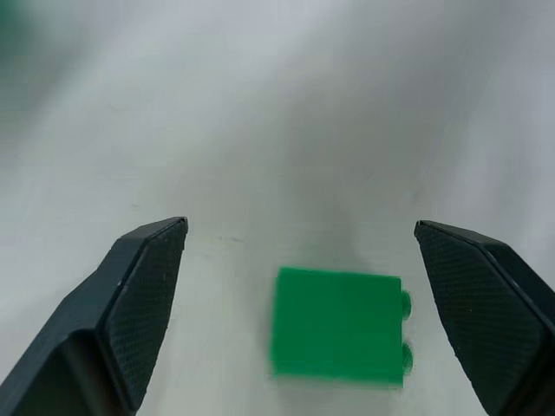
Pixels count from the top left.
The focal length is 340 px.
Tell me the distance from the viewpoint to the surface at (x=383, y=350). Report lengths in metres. About 0.099 metres.
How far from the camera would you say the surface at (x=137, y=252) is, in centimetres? About 7.0 centimetres.
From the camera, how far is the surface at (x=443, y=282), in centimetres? About 8.7 centimetres.
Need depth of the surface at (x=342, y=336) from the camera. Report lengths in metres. About 0.102 metres.
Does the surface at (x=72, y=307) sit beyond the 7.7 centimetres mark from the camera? No.
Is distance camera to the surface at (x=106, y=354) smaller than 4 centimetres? No.
